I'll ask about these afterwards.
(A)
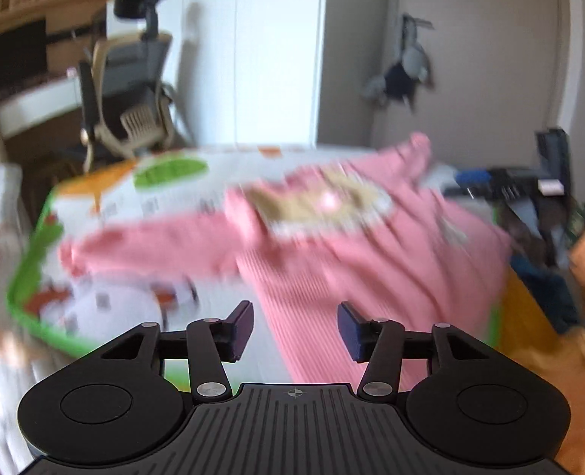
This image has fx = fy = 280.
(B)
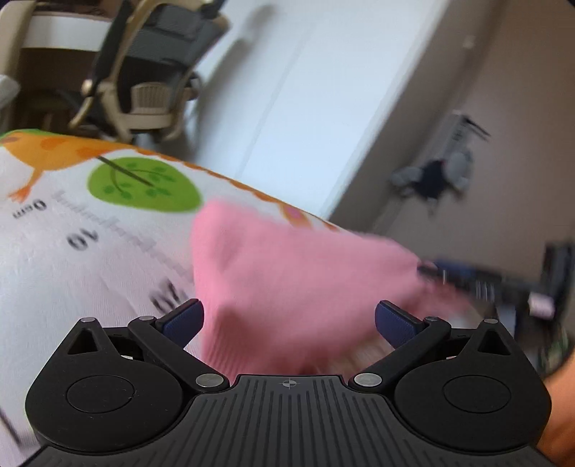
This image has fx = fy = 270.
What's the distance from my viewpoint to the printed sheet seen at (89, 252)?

roughly 7.0 inches

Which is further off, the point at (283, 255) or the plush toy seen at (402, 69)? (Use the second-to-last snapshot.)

the plush toy seen at (402, 69)

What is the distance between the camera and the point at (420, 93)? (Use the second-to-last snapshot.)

roughly 42.4 inches

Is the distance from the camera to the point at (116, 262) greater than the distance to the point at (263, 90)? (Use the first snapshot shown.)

no

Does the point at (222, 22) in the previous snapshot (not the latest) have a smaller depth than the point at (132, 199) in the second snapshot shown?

no

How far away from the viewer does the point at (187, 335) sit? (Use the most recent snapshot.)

roughly 4.3 inches

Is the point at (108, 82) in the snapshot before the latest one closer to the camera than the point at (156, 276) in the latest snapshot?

no

